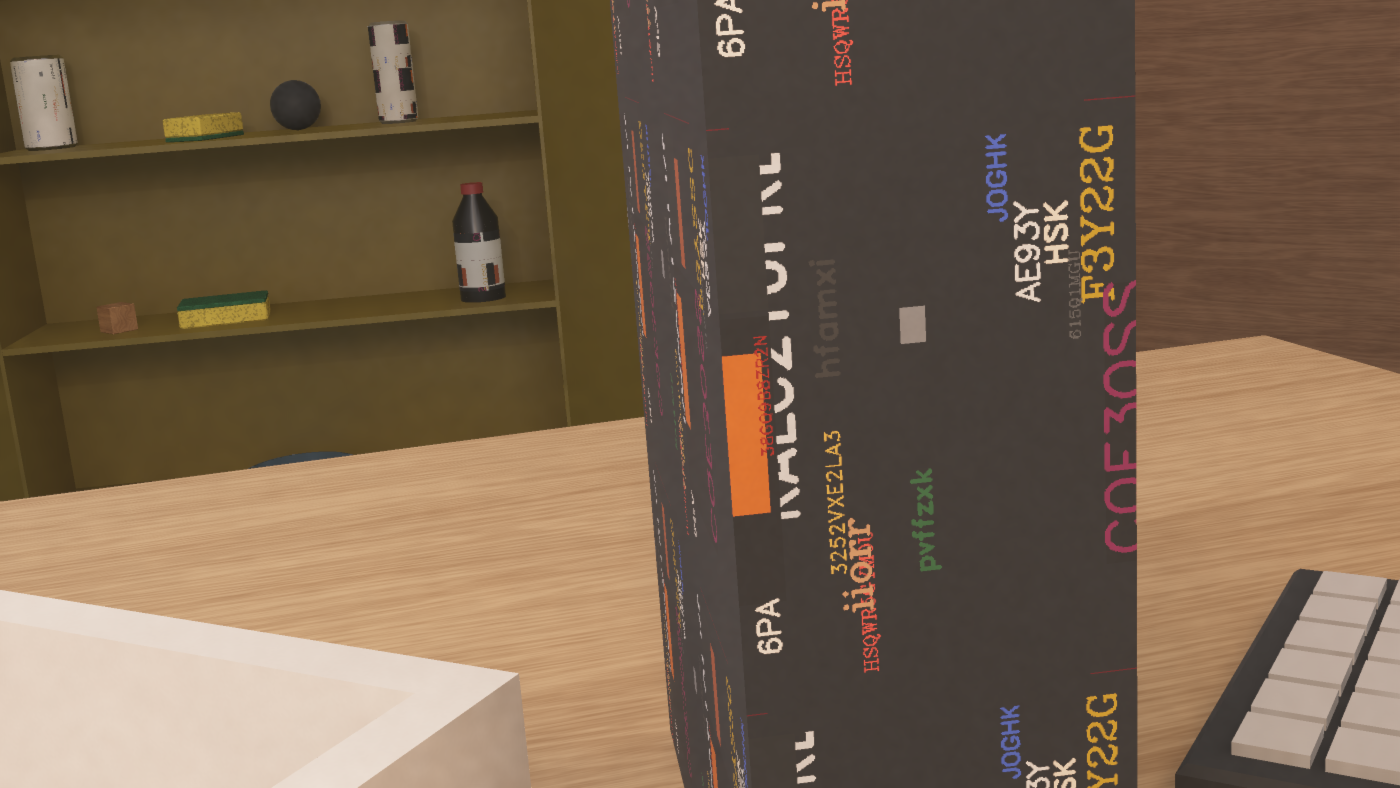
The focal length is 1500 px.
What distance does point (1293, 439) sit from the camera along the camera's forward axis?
595mm

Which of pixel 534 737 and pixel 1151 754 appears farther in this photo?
pixel 534 737

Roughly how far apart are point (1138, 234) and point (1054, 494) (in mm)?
2487

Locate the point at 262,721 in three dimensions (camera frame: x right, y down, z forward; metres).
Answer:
(-0.075, 0.056, 0.256)

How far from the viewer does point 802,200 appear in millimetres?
198

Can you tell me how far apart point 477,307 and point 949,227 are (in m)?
1.825

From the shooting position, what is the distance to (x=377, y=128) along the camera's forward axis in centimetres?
192.7

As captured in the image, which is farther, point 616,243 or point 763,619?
point 616,243

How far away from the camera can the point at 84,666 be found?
27.5 cm

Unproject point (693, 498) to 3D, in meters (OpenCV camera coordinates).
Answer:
(-0.001, 0.018, 0.260)

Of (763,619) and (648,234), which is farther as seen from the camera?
(648,234)

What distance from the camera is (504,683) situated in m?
0.239

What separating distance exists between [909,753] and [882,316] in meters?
0.065

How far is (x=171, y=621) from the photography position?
27.7 centimetres

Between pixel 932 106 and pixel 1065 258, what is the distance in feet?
0.092

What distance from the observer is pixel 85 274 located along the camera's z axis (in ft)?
6.920

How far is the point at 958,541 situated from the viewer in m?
0.211

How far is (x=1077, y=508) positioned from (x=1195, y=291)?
2463mm

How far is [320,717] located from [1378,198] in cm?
238.2

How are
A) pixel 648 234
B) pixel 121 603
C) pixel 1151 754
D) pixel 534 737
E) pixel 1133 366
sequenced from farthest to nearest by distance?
pixel 121 603 > pixel 534 737 > pixel 1151 754 > pixel 648 234 > pixel 1133 366

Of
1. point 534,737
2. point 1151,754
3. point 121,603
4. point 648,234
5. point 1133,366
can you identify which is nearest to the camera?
point 1133,366

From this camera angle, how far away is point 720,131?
0.637 ft

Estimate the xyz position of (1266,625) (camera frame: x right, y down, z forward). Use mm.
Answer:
(147, 60, 389)
